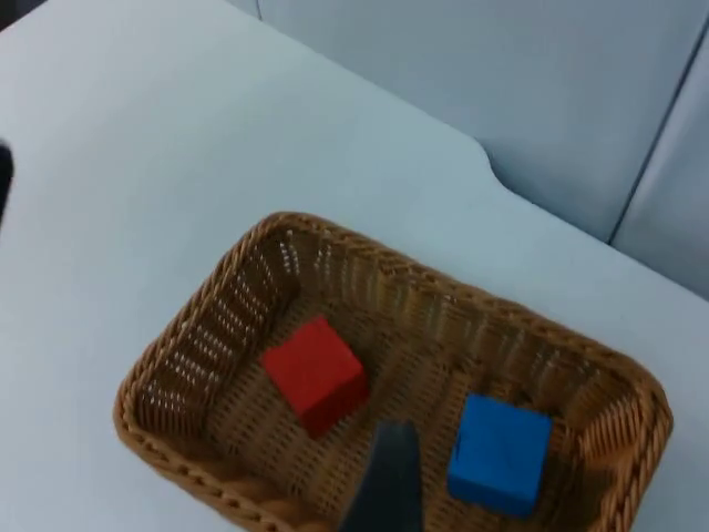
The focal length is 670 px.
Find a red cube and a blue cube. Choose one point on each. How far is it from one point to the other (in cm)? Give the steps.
Red cube: at (316, 371), depth: about 41.6 cm
Blue cube: at (499, 457), depth: about 37.9 cm
Difference across the image: about 11.3 cm
Depth difference = 41.6 - 37.9 = 3.7 cm
Total distance = sqrt(difference across the image^2 + depth difference^2) = sqrt(11.3^2 + 3.7^2) = 11.9 cm
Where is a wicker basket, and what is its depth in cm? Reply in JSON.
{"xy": [201, 412], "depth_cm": 46.0}
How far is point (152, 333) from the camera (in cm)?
51.1
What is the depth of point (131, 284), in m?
0.535
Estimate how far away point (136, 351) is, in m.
0.504
